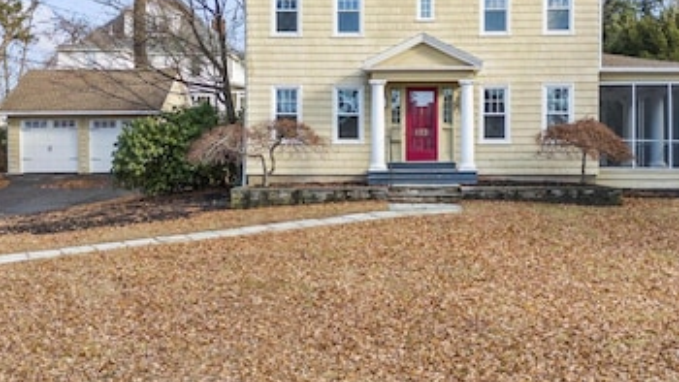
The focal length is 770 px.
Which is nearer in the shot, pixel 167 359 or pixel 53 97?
pixel 167 359

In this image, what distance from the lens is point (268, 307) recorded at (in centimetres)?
823

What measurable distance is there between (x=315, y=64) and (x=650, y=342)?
1351cm

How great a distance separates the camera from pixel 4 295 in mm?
9295

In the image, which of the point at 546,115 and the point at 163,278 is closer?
the point at 163,278

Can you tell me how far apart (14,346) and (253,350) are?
2233mm

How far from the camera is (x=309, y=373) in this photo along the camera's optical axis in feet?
19.8

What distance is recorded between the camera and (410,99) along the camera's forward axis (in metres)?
19.0

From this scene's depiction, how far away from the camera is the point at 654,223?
13.6 metres

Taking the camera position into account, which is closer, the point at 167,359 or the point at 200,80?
the point at 167,359

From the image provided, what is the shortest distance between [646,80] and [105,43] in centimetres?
1928

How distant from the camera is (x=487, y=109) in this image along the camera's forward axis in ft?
62.0

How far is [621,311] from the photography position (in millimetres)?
7802

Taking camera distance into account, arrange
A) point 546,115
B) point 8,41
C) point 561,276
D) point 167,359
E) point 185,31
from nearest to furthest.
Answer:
point 167,359 → point 561,276 → point 546,115 → point 185,31 → point 8,41

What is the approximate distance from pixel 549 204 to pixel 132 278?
9.24 meters

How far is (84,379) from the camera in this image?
6.07 metres

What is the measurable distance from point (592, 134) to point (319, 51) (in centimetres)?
690

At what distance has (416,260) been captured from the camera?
10.5 meters

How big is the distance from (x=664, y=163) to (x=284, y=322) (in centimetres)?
1520

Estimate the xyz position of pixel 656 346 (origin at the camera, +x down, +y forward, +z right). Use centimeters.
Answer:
(133, 656, 273)

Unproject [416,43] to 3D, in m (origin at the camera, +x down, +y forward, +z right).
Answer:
(-3.49, 18.00, 1.82)

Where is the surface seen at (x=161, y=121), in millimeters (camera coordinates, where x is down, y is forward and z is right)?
(-1856, 20391, -4675)

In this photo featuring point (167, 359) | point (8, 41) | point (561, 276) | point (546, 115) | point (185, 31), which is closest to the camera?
point (167, 359)
